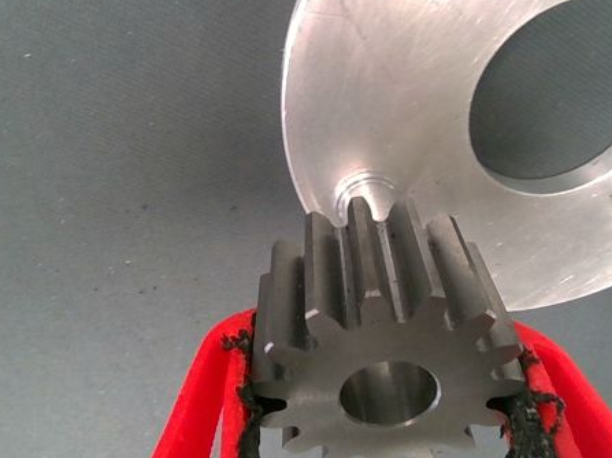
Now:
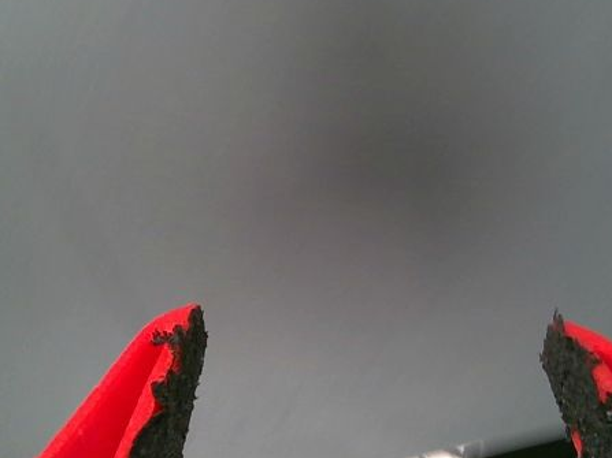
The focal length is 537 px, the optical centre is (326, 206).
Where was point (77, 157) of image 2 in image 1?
out of view
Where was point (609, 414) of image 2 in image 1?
on the gripper
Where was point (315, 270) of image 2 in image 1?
out of view
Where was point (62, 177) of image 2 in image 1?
out of view
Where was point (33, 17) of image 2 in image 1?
out of view
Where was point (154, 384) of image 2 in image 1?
on the gripper
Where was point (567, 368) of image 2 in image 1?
on the gripper
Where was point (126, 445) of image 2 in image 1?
on the gripper
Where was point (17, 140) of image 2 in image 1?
out of view
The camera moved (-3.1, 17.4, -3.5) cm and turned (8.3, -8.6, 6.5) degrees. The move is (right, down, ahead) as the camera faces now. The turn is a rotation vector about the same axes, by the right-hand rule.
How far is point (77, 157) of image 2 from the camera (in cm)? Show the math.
Match in image 1: out of view, so can't triangulate
Estimated depth ~ 23.0 cm
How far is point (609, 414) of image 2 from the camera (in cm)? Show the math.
Match in image 1: it moves with the camera, so can't triangulate
Estimated depth ~ 7.5 cm
